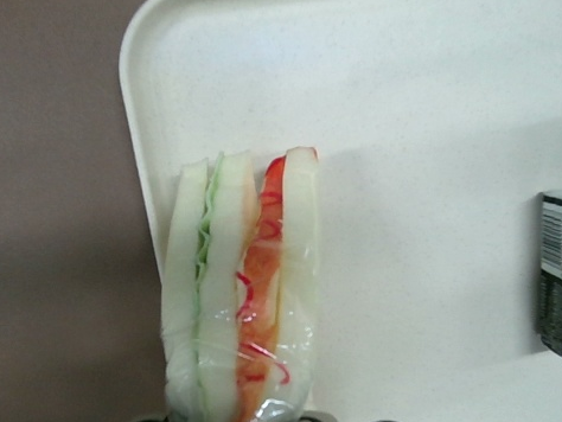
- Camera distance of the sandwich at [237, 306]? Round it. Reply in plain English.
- The camera's distance to the sandwich at [237, 306] comes out to 0.13 metres.
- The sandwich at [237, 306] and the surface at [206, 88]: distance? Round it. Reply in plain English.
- The 3D distance between the sandwich at [237, 306] and the surface at [206, 88] comes to 0.10 metres.
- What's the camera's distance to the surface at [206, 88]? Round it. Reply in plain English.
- The distance between the lens and the surface at [206, 88] is 0.19 metres.
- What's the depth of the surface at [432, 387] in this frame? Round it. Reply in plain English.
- The distance between the lens and the surface at [432, 387] is 0.22 metres.
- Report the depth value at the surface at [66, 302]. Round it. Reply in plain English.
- The z-distance from the camera to the surface at [66, 302] is 0.20 metres.
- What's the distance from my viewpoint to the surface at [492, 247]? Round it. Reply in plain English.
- The camera is separated from the surface at [492, 247] by 0.21 metres.
